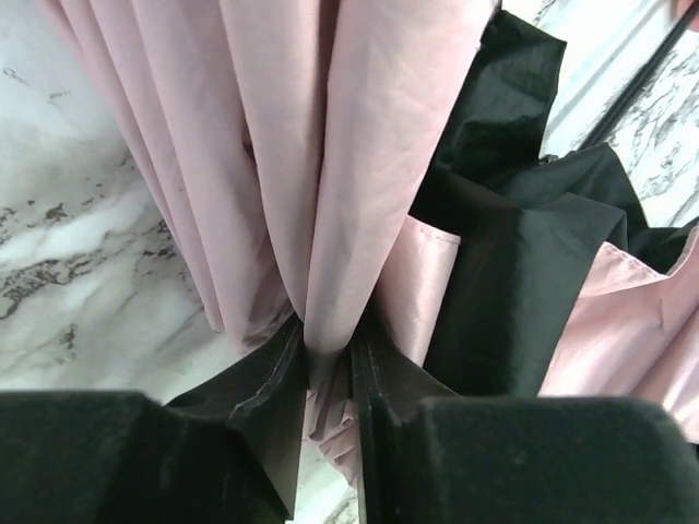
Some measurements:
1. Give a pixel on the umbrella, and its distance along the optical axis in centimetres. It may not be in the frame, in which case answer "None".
column 329, row 164, 9 centimeters
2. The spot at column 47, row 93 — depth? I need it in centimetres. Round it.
9 centimeters
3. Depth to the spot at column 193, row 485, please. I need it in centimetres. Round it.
4 centimeters
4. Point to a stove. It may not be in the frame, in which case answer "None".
None
